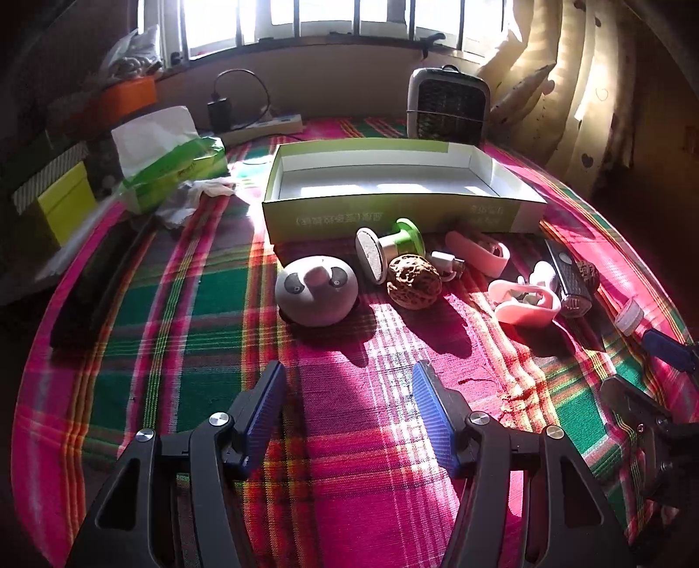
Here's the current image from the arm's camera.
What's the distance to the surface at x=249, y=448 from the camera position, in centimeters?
6.6
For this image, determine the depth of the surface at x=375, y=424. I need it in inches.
4.3
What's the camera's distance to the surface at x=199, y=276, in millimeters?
169
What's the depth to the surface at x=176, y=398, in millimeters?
112
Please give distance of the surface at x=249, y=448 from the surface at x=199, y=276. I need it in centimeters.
14.1
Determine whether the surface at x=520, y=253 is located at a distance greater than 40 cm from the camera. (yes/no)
no
